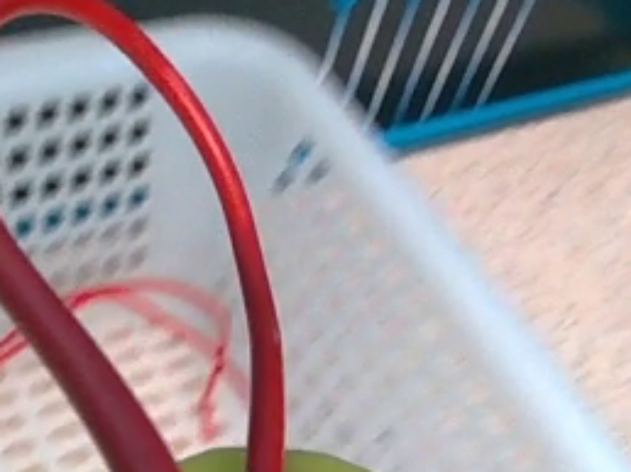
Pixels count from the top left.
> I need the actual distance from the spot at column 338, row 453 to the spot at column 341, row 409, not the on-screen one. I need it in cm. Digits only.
1.5
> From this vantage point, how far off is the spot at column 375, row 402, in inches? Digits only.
11.7
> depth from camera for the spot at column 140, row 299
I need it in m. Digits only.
0.355
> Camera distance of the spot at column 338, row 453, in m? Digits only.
0.313
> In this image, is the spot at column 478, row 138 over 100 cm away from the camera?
No.
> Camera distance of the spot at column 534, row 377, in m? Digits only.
0.257
